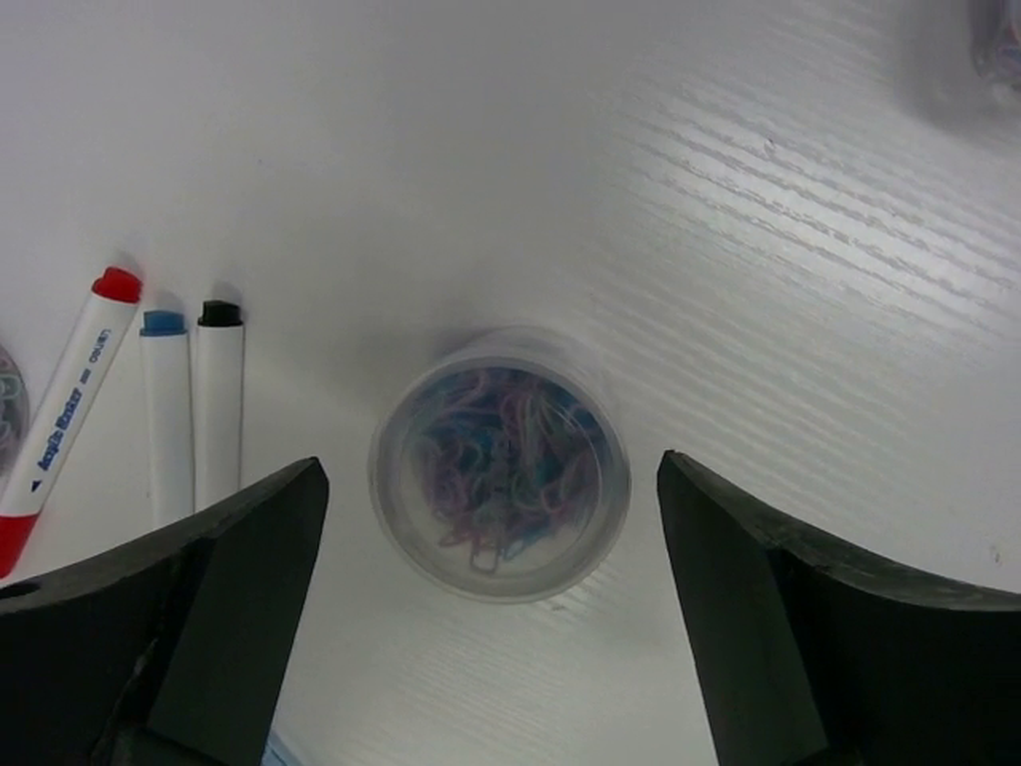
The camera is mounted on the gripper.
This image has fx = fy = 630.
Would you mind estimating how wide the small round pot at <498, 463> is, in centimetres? approximately 5.7 centimetres
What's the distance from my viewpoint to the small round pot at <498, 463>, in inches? approximately 5.8 inches
